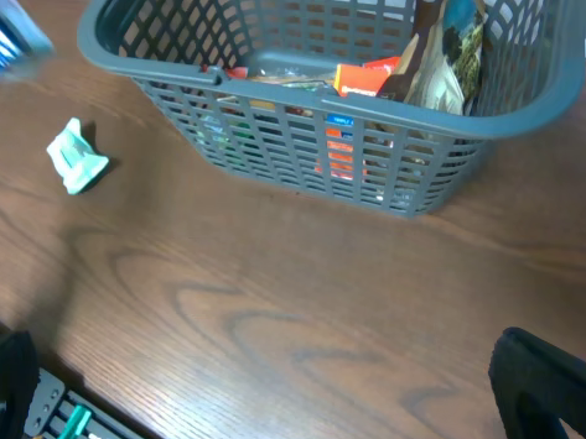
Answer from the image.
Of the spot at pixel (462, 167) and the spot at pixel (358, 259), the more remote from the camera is the spot at pixel (358, 259).
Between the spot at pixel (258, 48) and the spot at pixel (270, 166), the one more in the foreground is the spot at pixel (270, 166).
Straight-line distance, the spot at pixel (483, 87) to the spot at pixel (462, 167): 6.3 in.
